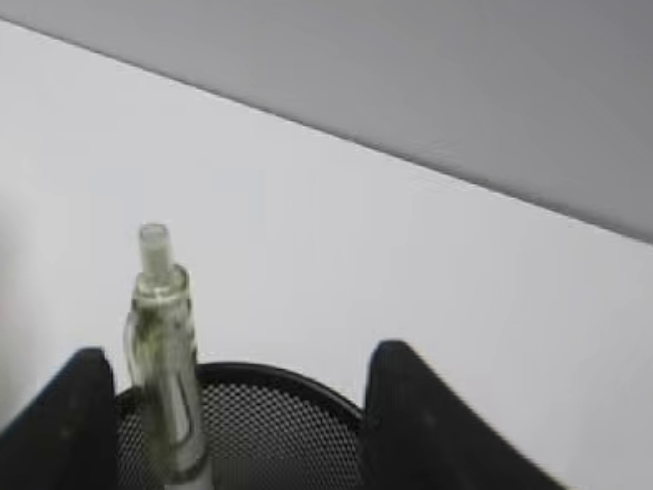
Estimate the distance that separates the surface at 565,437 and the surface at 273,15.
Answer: 18.9 cm
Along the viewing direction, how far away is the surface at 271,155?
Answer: 31.8 cm
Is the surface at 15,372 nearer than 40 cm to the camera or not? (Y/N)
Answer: Y
